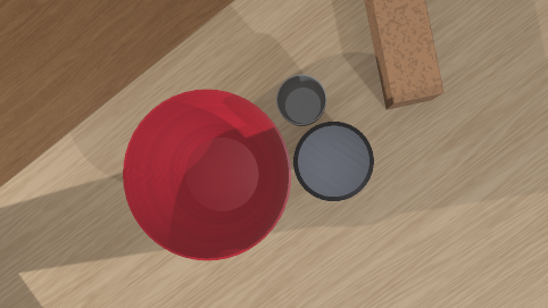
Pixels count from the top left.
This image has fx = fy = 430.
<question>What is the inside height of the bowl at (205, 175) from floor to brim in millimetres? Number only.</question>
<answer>68</answer>
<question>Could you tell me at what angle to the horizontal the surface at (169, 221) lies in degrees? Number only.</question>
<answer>60</answer>
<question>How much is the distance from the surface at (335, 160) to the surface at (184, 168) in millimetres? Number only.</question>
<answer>202</answer>
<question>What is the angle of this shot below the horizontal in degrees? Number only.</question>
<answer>84</answer>
